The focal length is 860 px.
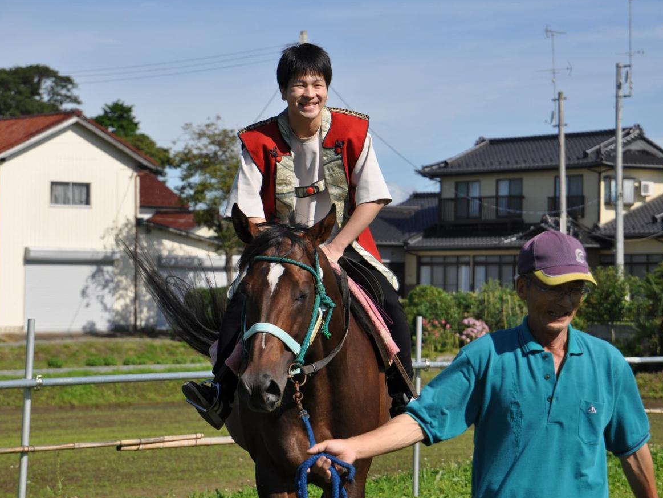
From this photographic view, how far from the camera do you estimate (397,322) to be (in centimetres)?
525

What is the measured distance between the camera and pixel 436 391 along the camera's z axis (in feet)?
9.58

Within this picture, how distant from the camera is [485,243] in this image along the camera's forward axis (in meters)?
39.6

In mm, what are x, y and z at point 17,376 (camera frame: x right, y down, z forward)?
(-6669, 2722, 18191)

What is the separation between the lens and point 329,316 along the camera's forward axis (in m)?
4.12

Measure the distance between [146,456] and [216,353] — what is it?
283 inches

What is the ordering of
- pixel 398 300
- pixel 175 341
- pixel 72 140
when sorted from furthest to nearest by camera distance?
pixel 72 140 > pixel 175 341 > pixel 398 300

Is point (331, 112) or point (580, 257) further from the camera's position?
point (331, 112)

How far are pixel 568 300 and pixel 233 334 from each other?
7.29ft

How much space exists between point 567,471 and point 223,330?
2.32m

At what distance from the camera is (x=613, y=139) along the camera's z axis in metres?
38.8

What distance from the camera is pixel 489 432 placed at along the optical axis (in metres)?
2.96

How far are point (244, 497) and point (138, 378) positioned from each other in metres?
1.32

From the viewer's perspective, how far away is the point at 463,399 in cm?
292

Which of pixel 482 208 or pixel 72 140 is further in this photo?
pixel 482 208

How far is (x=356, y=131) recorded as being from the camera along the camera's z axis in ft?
16.6

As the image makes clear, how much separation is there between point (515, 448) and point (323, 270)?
157cm

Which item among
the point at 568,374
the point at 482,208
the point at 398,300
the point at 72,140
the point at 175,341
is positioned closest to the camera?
the point at 568,374

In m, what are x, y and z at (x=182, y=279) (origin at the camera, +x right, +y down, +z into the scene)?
(-1.16, 0.24, 6.62)

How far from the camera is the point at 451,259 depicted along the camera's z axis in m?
41.0

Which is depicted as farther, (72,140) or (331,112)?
(72,140)

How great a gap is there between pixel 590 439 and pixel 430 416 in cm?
54

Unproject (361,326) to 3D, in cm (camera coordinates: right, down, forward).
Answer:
(17, 44, 481)
